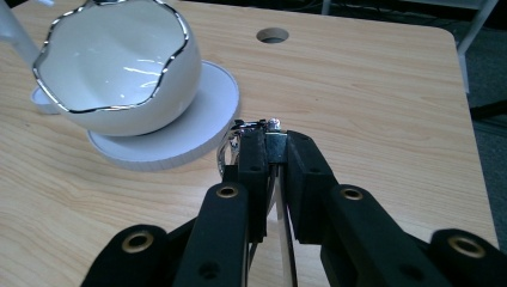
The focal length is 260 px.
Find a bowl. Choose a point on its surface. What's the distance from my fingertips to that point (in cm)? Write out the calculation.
Where the fingertips would meet: pixel (273, 158), depth ≈ 11.2 cm
Bowl: pixel (116, 65), depth ≈ 26.9 cm
Forward = object depth − fingertip depth = 26.9 − 11.2 = 15.7 cm
Right of the fingertips ≈ -15.1 cm
Down from the fingertips ≈ -8.8 cm
Straight-line distance = √(forward² + right² + down²) = √(15.7² + (-15.1)² + (-8.8)²) = 23.5 cm
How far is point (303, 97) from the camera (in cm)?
30.1
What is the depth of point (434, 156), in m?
0.240
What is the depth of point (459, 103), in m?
0.282
